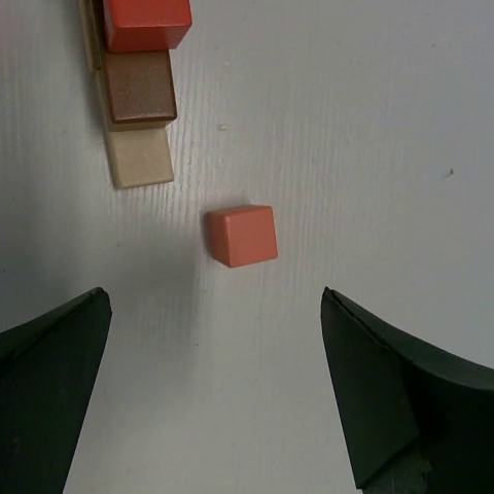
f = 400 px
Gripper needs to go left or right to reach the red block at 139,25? left
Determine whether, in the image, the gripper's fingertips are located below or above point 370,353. The gripper's fingertips appear above point 370,353 in the image.
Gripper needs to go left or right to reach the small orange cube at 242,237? right
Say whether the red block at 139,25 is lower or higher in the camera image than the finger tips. The red block at 139,25 is higher in the camera image.
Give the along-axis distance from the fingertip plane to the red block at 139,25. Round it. I'd say 3 inches.
